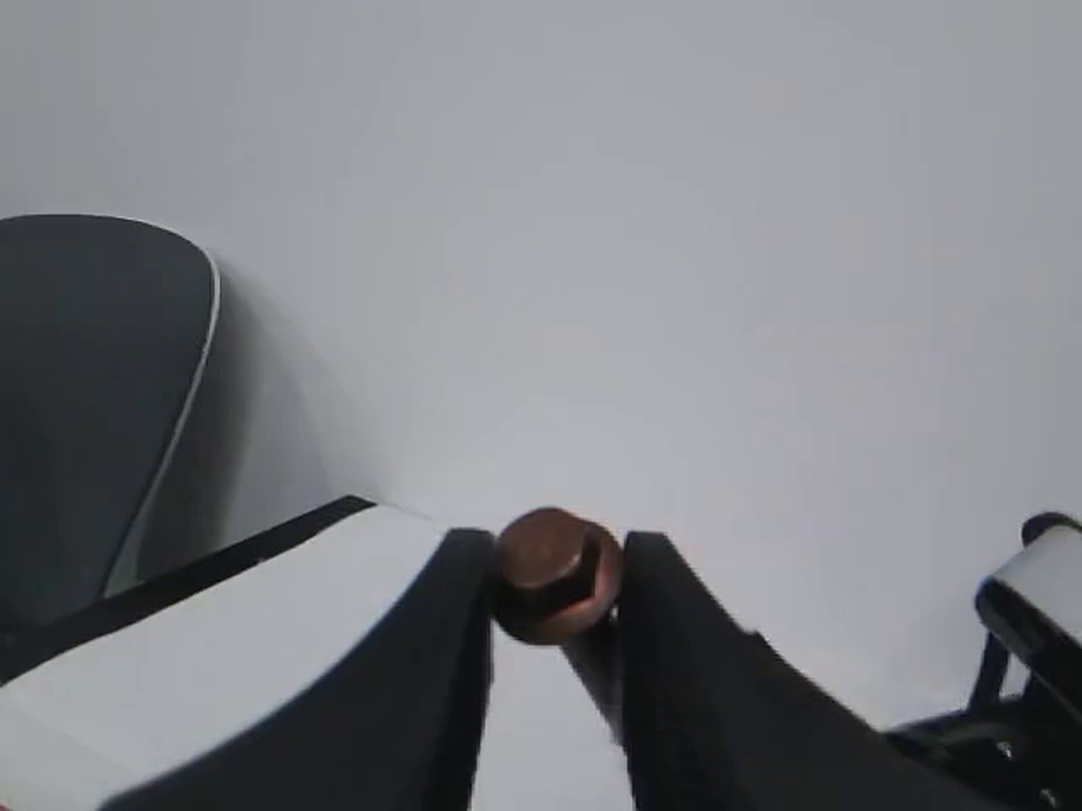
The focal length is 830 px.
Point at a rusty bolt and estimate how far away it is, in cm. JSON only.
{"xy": [558, 561], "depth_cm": 11.3}
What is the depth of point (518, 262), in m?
0.73
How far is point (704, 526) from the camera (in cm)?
69.9
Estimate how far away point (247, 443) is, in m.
0.96
